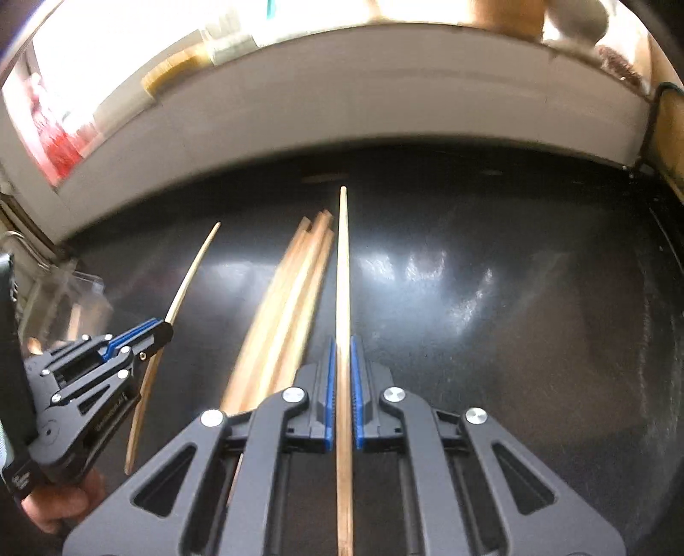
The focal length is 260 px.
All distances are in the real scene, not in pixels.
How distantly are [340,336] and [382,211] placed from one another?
0.527ft

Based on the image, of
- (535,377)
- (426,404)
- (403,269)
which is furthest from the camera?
(403,269)

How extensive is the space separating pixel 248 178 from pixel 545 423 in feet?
1.310

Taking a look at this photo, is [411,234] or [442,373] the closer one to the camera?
[442,373]

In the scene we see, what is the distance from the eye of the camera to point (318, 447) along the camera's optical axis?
0.067 metres

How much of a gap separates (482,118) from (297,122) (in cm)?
21.2

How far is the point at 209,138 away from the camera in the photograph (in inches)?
10.54

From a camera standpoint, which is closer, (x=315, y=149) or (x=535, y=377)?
(x=535, y=377)

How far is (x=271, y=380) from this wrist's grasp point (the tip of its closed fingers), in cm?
7.9

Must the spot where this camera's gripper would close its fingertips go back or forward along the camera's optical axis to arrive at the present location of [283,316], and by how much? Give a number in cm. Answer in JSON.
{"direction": "forward", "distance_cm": 7.2}

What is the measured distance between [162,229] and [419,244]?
0.352m

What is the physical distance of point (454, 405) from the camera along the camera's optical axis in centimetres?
14.6

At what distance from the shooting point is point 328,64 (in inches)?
7.74

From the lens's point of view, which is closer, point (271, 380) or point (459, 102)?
point (271, 380)

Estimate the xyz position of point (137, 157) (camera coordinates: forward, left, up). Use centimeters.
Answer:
(27.5, 31.7, 18.9)

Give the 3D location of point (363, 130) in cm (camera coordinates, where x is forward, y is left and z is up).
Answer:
(26.2, -2.1, 16.9)

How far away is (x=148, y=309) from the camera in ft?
0.783

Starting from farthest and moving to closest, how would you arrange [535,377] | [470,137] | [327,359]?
[470,137], [535,377], [327,359]

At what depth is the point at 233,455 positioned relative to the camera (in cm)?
6.2

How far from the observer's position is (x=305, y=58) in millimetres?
190

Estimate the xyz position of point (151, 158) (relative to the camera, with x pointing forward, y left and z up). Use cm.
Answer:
(28.1, 28.7, 18.3)

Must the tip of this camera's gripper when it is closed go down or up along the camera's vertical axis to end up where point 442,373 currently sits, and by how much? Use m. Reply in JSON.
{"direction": "down", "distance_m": 0.026}

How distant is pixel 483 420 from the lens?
6.3cm

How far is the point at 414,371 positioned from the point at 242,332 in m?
0.138

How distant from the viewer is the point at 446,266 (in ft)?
0.668

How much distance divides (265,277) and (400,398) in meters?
0.181

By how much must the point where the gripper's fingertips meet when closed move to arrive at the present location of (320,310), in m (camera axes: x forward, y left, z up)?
(0.073, 0.019, 0.013)
